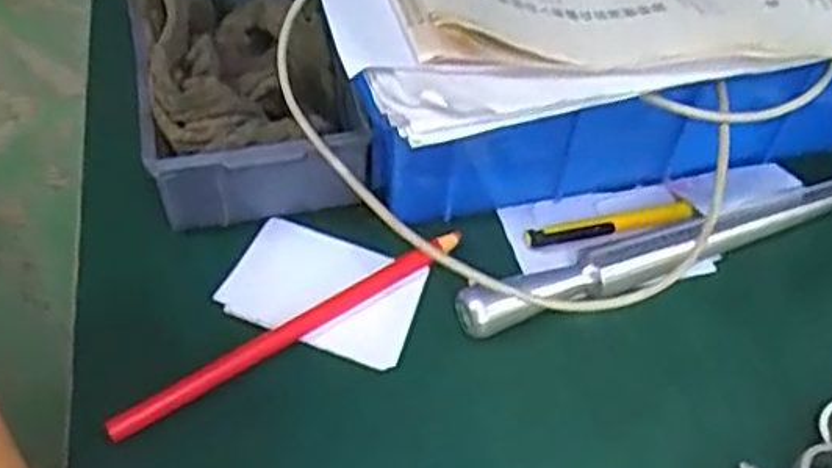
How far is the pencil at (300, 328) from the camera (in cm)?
38.5
